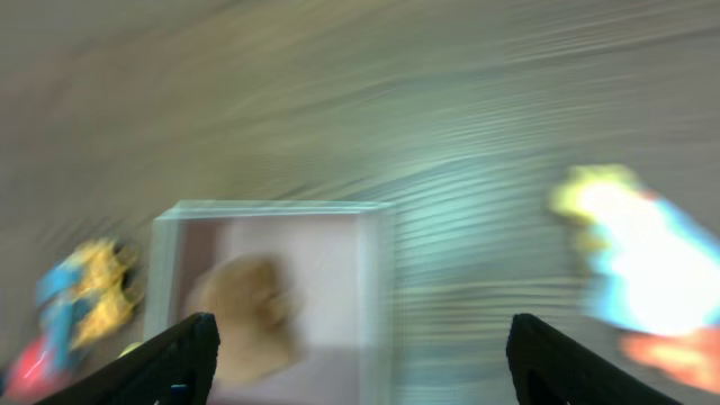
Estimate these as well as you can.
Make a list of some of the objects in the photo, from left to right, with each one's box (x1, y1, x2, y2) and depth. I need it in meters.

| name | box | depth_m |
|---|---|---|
| brown plush toy | [187, 256, 297, 386] | 0.324 |
| blue and yellow doll | [551, 165, 720, 336] | 0.257 |

